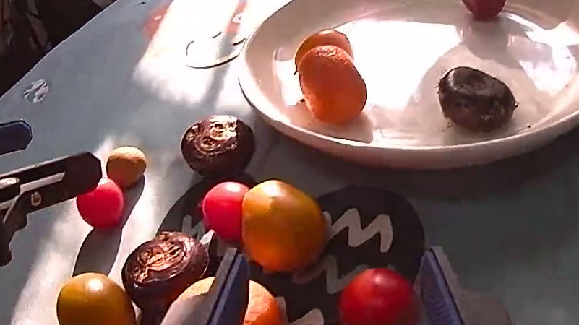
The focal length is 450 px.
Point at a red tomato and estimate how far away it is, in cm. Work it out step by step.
Pixel: (221, 209)
Endpoints: (218, 235), (227, 182)
Span in the image = sqrt((227 - 218)^2 + (235 - 182)^2) = 54 px
Physical span ≈ 2.7 cm
Depth = focal length * physical span / span in the image = 450 * 2.7 / 54 = 22.5 cm
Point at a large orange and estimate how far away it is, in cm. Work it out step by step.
Pixel: (281, 228)
Endpoints: (284, 182), (284, 271)
Span in the image = 271 - 182 = 89 px
Physical span ≈ 3.9 cm
Depth = focal length * physical span / span in the image = 450 * 3.9 / 89 = 19.7 cm
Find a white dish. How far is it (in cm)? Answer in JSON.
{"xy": [554, 45], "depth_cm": 28.5}
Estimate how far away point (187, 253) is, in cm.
19.2
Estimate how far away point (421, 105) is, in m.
0.261
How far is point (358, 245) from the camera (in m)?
0.203
